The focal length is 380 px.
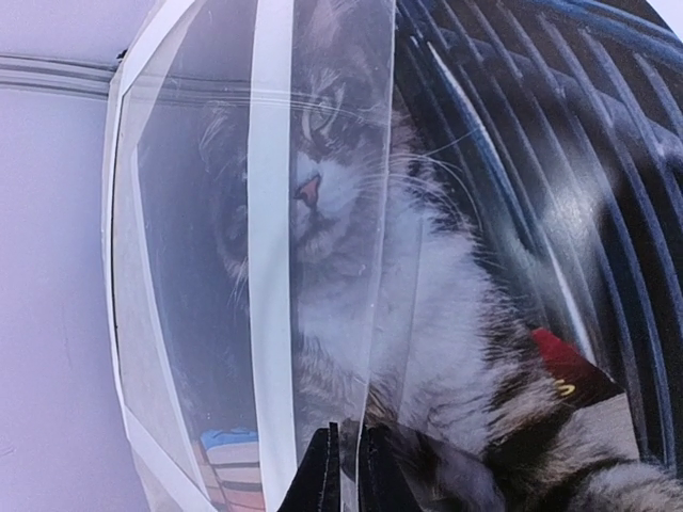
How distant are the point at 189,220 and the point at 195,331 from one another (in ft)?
0.178

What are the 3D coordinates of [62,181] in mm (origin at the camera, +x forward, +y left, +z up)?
(350, 328, 88)

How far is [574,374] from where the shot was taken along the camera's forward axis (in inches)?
2.50

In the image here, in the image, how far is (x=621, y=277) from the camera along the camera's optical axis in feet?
0.189

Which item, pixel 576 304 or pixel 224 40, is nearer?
pixel 576 304

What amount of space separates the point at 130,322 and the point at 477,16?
0.969ft

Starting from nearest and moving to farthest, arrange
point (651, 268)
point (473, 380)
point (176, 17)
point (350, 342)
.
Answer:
1. point (651, 268)
2. point (473, 380)
3. point (350, 342)
4. point (176, 17)

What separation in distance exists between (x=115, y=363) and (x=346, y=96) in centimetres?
34.6

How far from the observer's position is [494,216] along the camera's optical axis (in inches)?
2.97

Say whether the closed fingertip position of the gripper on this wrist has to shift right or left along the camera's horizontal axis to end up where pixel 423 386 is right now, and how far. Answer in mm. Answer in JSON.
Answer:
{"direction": "right", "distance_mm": 19}

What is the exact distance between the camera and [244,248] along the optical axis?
0.453 feet

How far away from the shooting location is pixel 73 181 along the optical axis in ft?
1.178

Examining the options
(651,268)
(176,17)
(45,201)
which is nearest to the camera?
(651,268)

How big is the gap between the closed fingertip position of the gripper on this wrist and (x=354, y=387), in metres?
0.016

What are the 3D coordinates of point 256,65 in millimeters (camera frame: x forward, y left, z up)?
(134, 34, 76)

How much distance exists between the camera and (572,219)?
64 millimetres

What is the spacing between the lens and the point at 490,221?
76mm

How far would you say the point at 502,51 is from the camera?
71mm

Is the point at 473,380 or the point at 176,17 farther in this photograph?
the point at 176,17

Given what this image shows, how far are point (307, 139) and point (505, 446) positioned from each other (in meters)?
0.101

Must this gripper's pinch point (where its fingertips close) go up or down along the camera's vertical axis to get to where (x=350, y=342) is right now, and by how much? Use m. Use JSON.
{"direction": "up", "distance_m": 0.027}

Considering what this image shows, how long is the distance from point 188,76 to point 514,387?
211 millimetres

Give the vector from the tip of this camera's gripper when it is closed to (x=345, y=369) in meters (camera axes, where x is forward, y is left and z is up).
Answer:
(0.011, 0.001, 0.018)

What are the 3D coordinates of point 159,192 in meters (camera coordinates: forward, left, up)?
(0.207, 0.111, 0.039)

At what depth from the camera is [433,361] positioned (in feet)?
0.281

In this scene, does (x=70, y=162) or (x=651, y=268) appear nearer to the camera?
(x=651, y=268)

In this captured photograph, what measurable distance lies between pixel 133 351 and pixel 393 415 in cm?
24.7
